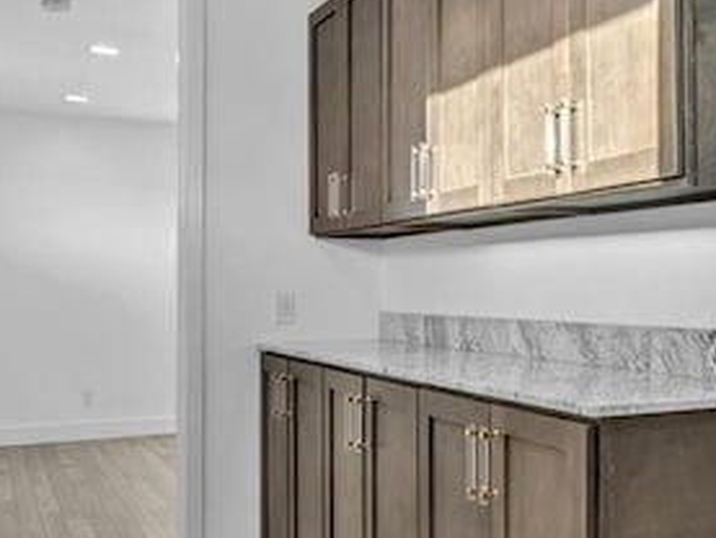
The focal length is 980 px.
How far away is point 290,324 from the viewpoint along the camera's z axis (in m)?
3.89

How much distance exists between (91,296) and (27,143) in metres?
1.19

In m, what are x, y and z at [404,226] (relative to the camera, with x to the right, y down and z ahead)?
(0.16, -0.14, 3.34)

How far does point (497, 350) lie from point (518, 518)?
1301 mm

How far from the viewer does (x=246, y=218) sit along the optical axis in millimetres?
3853

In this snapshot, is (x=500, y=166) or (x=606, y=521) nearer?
(x=606, y=521)

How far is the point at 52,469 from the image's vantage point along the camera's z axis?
6387mm

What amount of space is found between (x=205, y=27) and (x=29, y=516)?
2.70m

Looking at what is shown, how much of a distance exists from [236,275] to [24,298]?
4.20 meters

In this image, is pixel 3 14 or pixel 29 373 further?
pixel 29 373

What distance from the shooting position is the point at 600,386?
2.02m

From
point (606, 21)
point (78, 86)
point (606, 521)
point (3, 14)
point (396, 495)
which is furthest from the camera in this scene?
point (78, 86)

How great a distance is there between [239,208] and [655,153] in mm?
2209

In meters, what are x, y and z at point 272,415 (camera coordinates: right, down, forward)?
(-0.30, 0.54, 3.61)

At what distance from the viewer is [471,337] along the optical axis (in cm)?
335

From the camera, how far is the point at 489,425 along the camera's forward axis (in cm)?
199

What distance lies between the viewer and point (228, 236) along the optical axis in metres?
3.82

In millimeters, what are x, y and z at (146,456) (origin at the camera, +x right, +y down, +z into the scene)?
(-1408, 1275, 6786)

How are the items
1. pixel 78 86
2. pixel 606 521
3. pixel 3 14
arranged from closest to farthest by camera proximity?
pixel 606 521
pixel 3 14
pixel 78 86

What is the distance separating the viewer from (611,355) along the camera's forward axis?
2.58 m

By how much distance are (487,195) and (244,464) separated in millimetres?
1720

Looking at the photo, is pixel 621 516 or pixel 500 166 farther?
pixel 500 166

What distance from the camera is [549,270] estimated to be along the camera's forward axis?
2.95m
